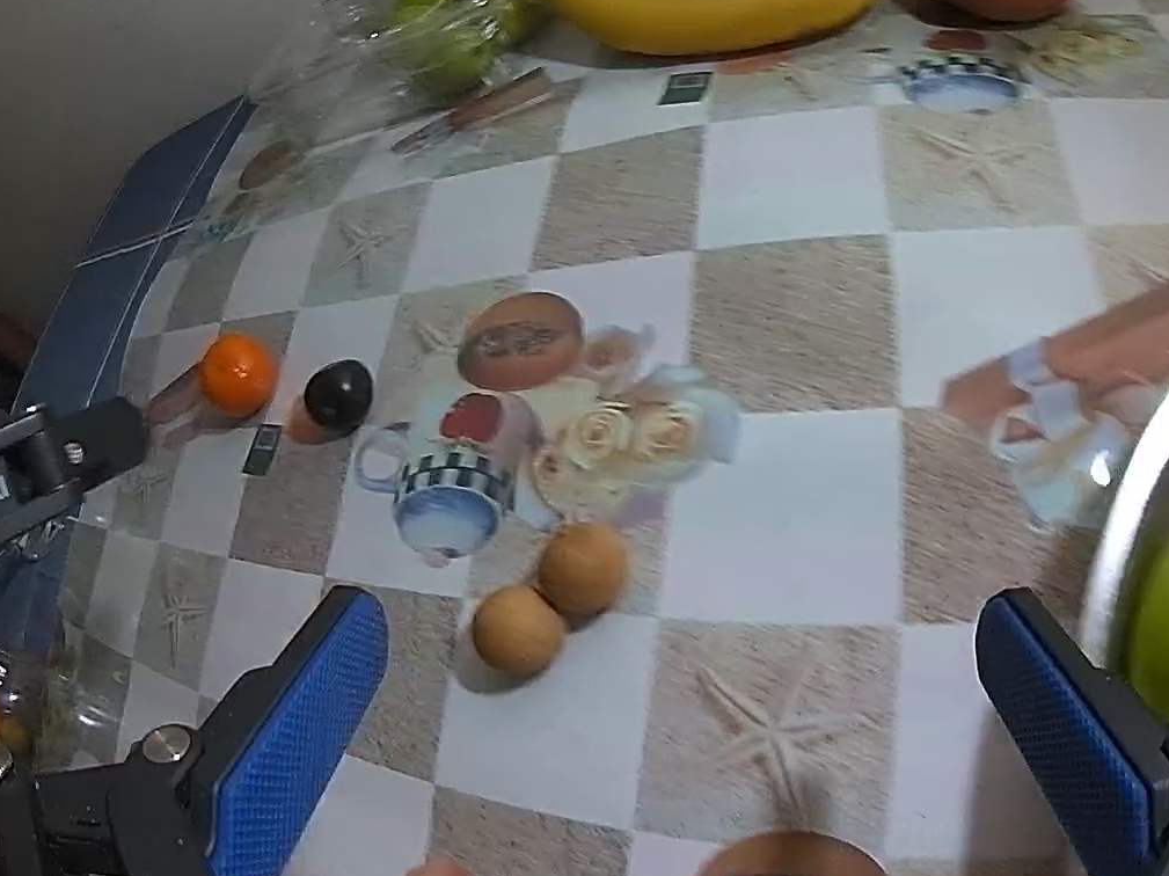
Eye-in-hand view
1. Let's figure out how wide the brown round fruit at 586,559 is. (Unit: meters) Number only.
0.027
